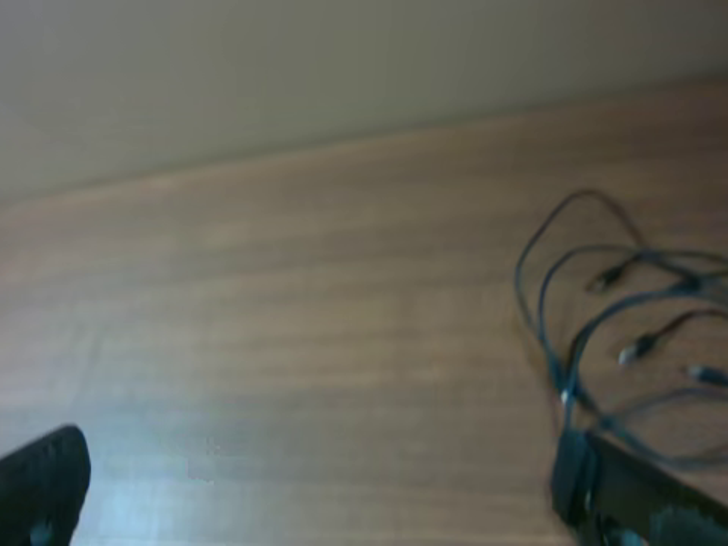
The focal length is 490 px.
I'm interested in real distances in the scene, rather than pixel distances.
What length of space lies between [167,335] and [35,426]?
15.0 cm

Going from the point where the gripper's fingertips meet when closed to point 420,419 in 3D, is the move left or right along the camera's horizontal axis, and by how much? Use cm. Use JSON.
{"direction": "right", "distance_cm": 5.2}

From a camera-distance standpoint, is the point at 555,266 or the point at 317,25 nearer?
the point at 555,266

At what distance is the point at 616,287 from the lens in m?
0.448

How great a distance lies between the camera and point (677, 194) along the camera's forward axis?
0.511 m

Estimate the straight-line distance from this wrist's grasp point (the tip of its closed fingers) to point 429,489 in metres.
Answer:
0.297

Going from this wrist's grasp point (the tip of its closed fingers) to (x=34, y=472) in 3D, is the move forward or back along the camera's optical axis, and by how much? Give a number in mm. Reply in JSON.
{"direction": "back", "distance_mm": 21}

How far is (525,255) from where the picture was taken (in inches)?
19.43

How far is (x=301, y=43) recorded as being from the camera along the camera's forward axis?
0.598 metres

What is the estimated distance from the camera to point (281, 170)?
676 millimetres

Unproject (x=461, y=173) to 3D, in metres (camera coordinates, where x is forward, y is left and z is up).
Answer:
(0.597, -0.116, 0.119)

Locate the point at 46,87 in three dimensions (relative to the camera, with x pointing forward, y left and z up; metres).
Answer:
(0.632, 0.430, 0.252)

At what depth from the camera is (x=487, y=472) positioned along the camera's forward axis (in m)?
0.362

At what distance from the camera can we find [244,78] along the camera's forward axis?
0.629m

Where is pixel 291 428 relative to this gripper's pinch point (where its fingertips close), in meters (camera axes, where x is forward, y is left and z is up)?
(0.316, 0.054, -0.096)

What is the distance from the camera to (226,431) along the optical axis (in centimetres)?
42.1

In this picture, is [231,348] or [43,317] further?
[43,317]

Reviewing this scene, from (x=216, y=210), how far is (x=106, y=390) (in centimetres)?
26.9

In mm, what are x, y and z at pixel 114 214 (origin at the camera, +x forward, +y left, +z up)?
(686, 361, 85)

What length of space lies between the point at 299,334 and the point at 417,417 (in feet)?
0.471

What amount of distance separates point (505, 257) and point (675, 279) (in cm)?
14.2

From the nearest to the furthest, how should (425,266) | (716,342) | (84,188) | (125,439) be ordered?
(716,342)
(125,439)
(425,266)
(84,188)

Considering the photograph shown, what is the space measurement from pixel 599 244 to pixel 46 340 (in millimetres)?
601

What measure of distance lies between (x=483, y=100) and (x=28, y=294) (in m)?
0.645

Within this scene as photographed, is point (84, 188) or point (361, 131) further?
point (84, 188)

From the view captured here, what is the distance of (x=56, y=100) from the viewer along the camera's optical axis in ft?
2.123

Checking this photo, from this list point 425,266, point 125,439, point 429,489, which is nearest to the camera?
point 429,489
